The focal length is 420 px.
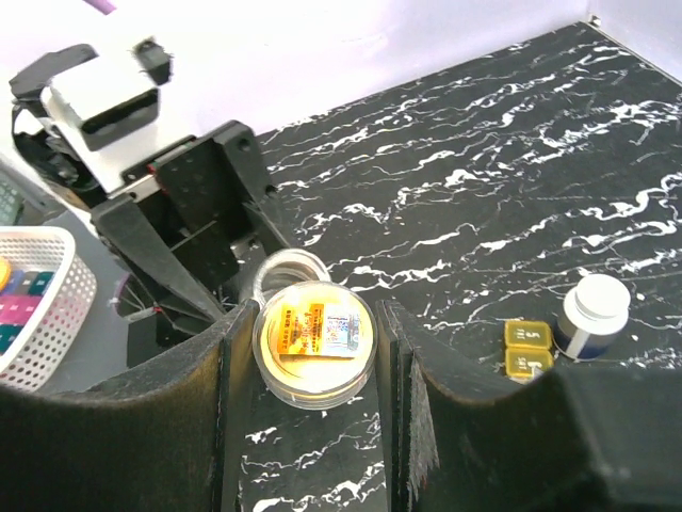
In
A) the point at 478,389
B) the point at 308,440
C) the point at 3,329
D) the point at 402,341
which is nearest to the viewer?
the point at 478,389

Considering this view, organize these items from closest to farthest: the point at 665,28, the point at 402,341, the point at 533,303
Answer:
1. the point at 402,341
2. the point at 533,303
3. the point at 665,28

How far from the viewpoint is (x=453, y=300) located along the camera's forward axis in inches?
18.52

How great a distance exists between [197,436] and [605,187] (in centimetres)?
57.5

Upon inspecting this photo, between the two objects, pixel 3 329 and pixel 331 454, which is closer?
pixel 331 454

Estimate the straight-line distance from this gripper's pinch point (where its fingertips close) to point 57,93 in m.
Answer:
0.155

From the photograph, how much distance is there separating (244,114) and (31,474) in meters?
0.768

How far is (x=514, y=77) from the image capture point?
26.83 inches

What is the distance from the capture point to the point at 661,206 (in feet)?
1.580

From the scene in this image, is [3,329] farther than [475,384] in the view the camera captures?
Yes

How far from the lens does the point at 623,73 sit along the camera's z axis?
63.0 centimetres

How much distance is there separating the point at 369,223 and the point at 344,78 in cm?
32.2

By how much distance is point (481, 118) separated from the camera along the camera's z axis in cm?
63.7

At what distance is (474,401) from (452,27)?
0.803 meters

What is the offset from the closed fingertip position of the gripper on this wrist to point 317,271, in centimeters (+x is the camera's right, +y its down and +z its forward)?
(-0.5, -1.1, 6.5)

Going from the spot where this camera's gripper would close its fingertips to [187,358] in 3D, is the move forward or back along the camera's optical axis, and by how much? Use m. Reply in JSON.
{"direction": "back", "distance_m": 0.061}

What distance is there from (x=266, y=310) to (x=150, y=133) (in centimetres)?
15.9

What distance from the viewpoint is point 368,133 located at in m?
0.676

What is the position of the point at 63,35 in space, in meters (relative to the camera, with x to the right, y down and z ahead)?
(-0.391, -0.315, 0.583)

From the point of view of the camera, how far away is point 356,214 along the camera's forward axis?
57.8cm

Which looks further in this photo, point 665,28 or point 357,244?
point 665,28

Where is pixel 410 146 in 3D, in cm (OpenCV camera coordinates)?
(10.5, -17.2, 63.5)

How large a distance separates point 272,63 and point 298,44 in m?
0.053

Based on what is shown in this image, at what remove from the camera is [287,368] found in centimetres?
12.5

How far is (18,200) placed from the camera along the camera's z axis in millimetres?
748

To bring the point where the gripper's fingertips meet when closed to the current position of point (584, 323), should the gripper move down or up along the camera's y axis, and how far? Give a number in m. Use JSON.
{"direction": "down", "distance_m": 0.038}

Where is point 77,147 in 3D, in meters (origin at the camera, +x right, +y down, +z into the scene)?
(-0.140, -0.059, 0.220)
